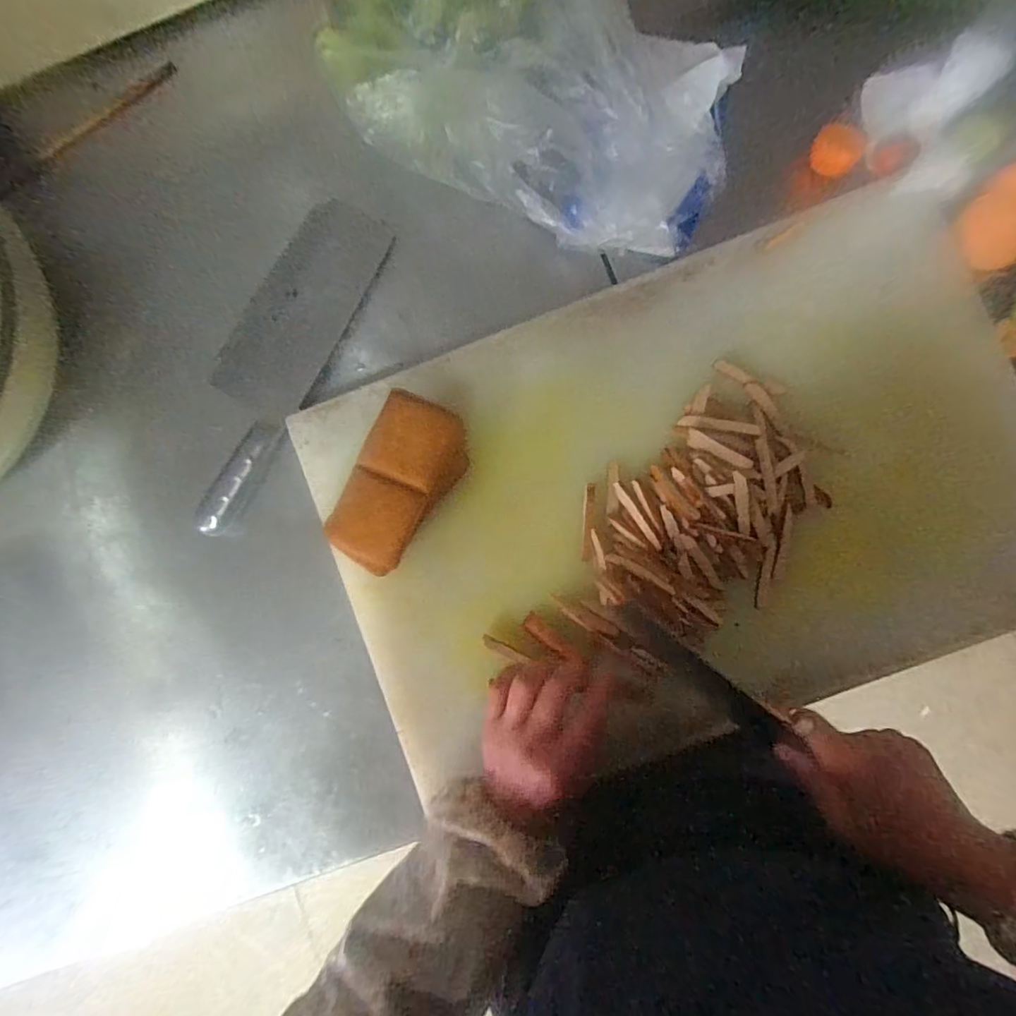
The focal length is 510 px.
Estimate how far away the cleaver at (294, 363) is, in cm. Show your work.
Endpoints: (372, 218), (197, 526)
Physical size ≈ 31.8 cm
Size in pixels = √((372 - 197)² + (526 - 218)²) = 354 px
Distance from the camera = focal length · physical size / size in pixels = 510 · 31.8 / 354 = 45.8 cm
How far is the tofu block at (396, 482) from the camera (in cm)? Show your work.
Endpoints: (442, 405), (361, 568)
Physical size ≈ 14.2 cm
Size in pixels = √((442 - 361)² + (568 - 405)²) = 182 px
Distance from the camera = focal length · physical size / size in pixels = 510 · 14.2 / 182 = 39.8 cm
